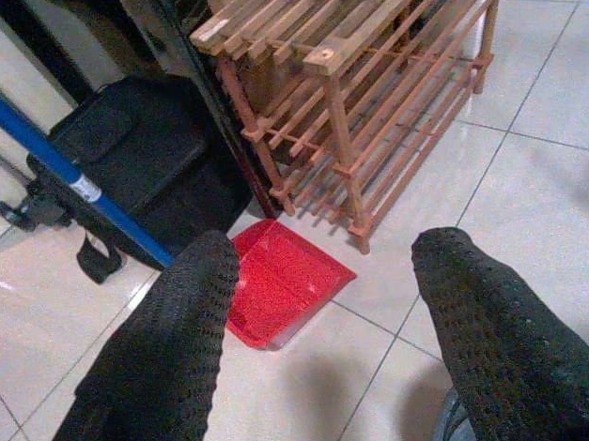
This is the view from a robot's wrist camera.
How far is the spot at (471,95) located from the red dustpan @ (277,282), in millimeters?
about 633 millimeters
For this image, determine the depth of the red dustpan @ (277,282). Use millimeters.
about 743 millimeters
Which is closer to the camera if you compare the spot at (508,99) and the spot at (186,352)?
the spot at (186,352)
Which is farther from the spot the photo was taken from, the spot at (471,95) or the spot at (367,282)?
the spot at (471,95)
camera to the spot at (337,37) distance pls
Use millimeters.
about 450 millimeters
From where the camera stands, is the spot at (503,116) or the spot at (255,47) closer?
the spot at (255,47)
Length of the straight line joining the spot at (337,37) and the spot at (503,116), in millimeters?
about 568 millimeters
